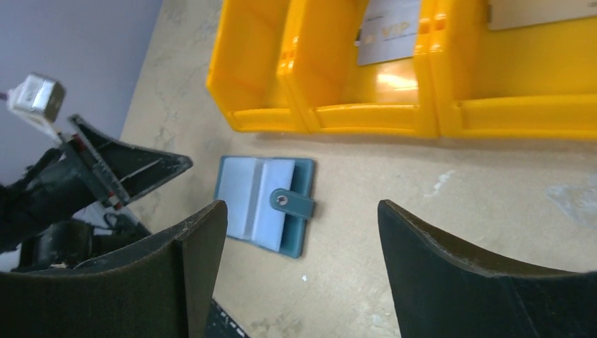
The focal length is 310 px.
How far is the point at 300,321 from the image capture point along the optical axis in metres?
0.30

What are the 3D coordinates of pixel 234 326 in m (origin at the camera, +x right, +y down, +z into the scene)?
(-0.075, 0.185, 0.357)

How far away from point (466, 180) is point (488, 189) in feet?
0.05

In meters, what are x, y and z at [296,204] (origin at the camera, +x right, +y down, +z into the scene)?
(-0.002, 0.034, 0.293)

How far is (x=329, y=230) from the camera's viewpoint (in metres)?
0.30

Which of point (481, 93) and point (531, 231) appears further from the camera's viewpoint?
point (481, 93)

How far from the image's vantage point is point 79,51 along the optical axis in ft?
2.04

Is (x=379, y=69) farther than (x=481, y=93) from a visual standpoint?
Yes

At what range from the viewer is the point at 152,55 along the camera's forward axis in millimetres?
646

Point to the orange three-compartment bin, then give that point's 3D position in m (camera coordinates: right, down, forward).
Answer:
[368, 116], at (0.056, -0.042, 0.249)

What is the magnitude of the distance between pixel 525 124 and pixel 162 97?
1.868ft

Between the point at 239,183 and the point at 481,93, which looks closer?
the point at 481,93

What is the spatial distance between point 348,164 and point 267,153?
11.5 centimetres

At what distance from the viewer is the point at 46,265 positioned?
1.337 feet

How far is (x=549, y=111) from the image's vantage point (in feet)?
0.56

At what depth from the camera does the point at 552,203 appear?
0.642 ft

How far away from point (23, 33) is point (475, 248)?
2.531ft

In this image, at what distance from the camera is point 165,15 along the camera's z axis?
643mm
